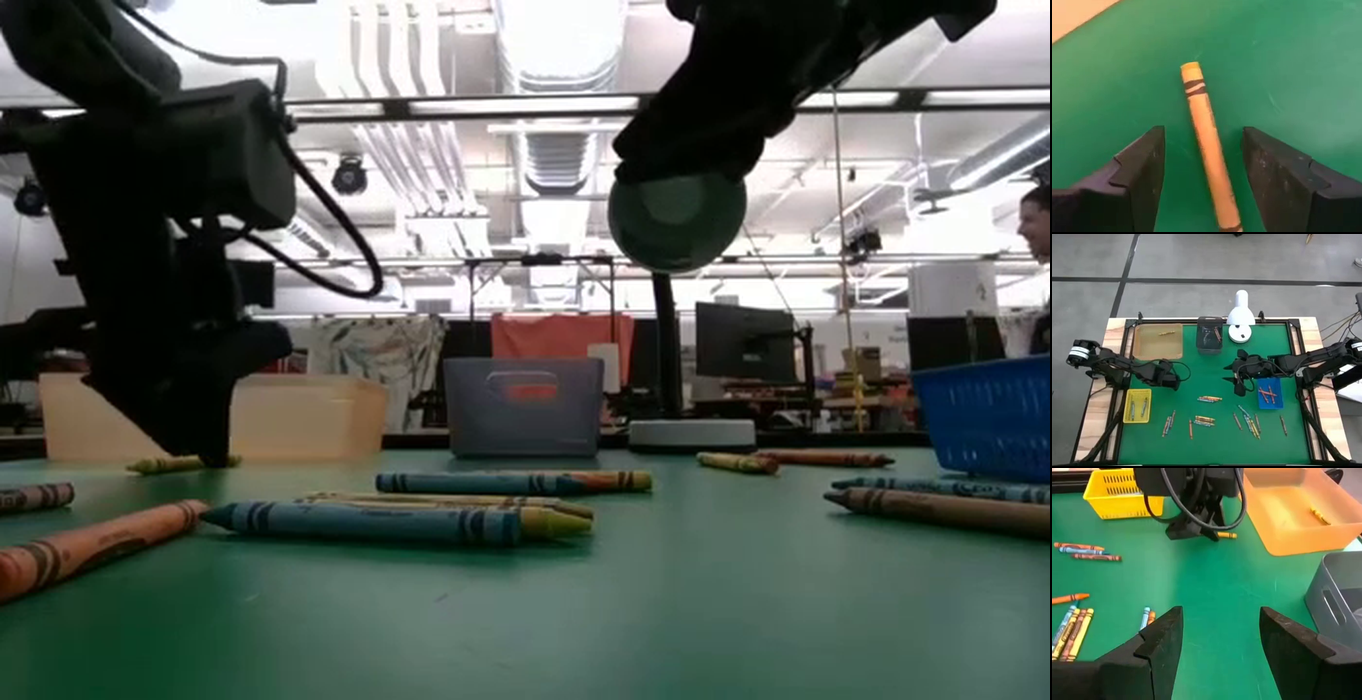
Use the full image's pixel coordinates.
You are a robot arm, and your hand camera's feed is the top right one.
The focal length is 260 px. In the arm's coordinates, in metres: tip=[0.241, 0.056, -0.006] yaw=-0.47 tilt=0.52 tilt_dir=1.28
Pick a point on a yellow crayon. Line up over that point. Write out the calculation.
Yellow crayon: at (1207, 137)
Spot straight below the gripper: (1205, 137)
Error right in the picture ≈ 0.001 m
Error up in the picture ≈ 0.000 m
Picture right, in the arm's axes = (cos(yaw), sin(yaw)) = (cos(-0.47), sin(-0.47)) = (0.892, -0.453)
Picture up, in the arm's axes = (-sin(yaw), cos(yaw)) = (0.453, 0.892)
Move = error right × picture right + error up × picture up = 0.001 × (0.892, -0.453) + 0.000 × (0.453, 0.892) = (0.001, 0.000) m
Goal = tip + move = (0.241, 0.056) + (0.001, 0.000) = (0.242, 0.056) m
Distance to move = √(0.001² + 0.000²) = 0.001 m
Lined up to begin with (within 0.02 m)? 0.001 < 0.02, so yes
